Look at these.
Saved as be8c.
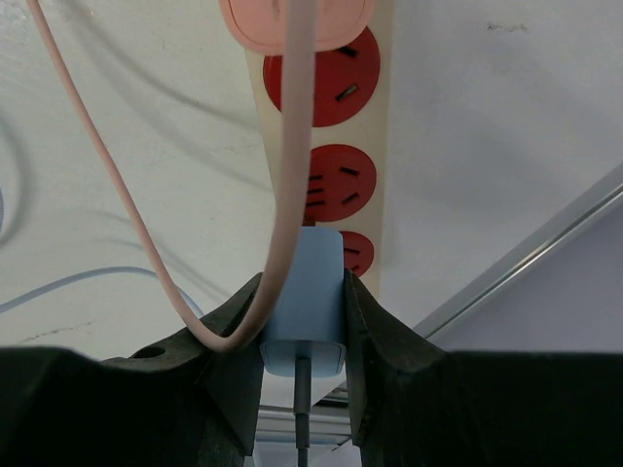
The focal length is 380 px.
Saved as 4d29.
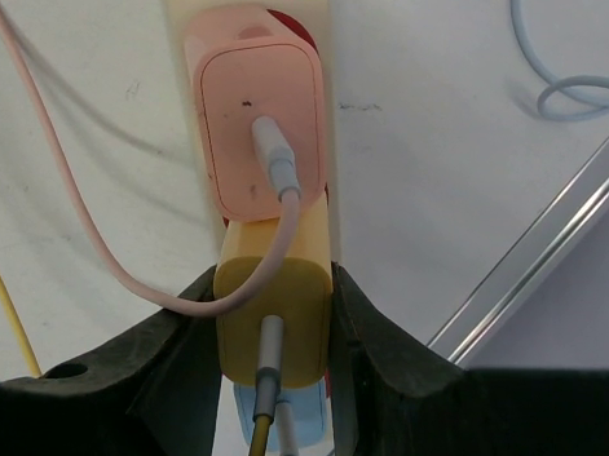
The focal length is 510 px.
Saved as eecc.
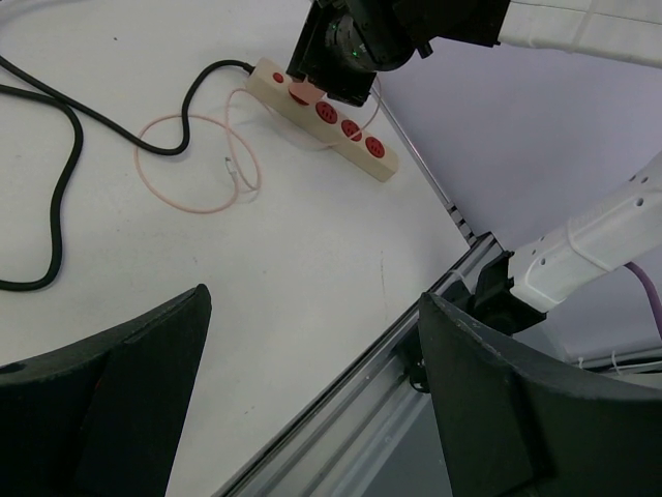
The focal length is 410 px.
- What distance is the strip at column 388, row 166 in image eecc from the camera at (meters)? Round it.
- 0.61 metres, roughly.
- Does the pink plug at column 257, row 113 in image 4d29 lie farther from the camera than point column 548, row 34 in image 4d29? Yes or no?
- No.
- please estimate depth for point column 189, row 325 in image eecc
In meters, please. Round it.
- About 0.13 metres from the camera.
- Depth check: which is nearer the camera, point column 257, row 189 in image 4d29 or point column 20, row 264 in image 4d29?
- Point column 257, row 189 in image 4d29 is closest.
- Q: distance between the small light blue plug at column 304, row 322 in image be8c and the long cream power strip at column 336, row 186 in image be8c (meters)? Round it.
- 0.06 metres or so.
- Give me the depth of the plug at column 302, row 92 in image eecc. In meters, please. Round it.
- Estimated at 0.53 metres.
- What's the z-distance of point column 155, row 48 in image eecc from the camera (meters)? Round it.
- Point column 155, row 48 in image eecc sits about 0.47 metres away.
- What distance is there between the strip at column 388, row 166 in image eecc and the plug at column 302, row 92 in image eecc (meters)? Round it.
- Best guess: 0.17 metres.
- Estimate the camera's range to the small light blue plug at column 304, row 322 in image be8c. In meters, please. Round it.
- About 0.11 metres.
